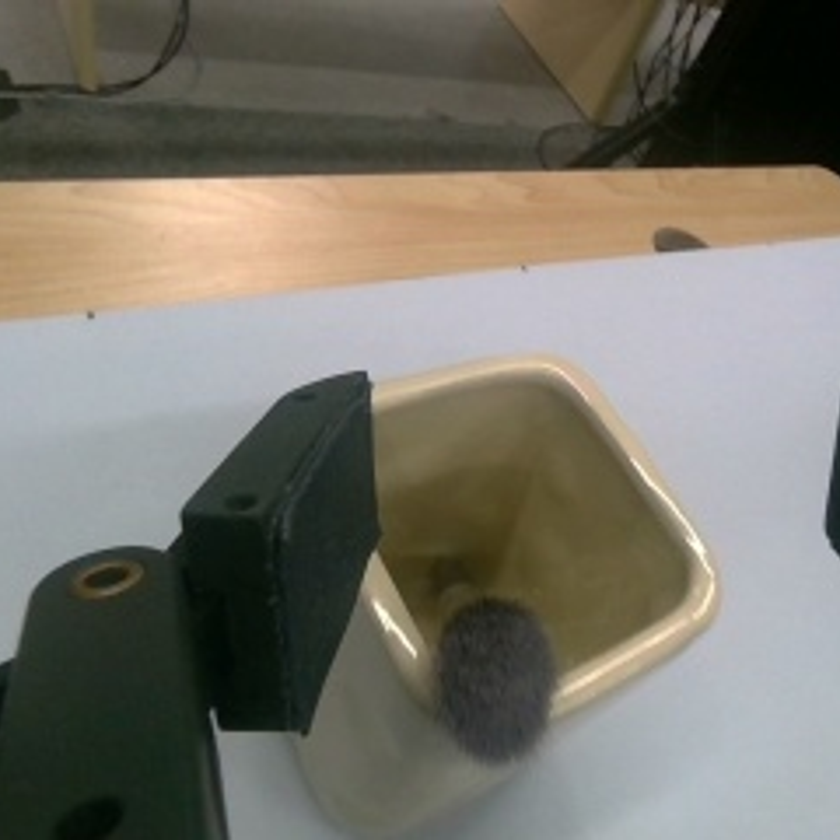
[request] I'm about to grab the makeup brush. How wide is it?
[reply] 1.8 cm
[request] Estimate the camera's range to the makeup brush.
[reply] 11.8 cm
